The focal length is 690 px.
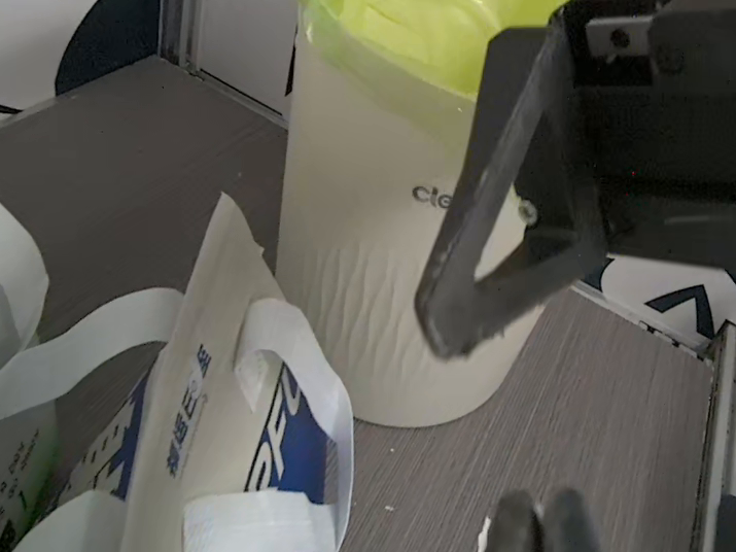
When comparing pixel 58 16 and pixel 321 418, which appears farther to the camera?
pixel 58 16

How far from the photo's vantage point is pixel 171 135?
30.65 inches

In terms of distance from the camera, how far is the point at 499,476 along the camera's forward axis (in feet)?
1.87

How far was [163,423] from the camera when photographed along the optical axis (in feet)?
0.88

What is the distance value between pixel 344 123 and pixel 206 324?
0.502ft

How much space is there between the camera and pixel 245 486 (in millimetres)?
324

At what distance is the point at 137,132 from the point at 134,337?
1.632 ft

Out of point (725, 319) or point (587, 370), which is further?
point (725, 319)

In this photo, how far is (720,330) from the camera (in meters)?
0.74

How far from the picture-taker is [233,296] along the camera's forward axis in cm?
33.1

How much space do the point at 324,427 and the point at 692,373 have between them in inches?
18.03

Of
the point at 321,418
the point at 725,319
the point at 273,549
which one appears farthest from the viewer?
the point at 725,319

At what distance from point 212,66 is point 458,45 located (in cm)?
42.6

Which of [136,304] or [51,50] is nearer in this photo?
[136,304]

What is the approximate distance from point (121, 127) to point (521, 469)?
1.685 ft

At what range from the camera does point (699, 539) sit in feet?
1.83

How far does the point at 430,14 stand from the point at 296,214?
0.660 ft

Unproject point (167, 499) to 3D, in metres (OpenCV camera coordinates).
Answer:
(-0.061, 0.065, 0.264)

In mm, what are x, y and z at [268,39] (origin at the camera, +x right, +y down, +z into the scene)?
(-114, -269, 845)

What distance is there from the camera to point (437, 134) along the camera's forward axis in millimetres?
378

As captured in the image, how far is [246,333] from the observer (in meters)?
0.33

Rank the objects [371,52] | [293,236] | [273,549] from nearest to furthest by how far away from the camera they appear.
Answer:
1. [273,549]
2. [371,52]
3. [293,236]

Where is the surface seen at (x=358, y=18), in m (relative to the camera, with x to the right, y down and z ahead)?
(-0.005, -0.189, 0.529)
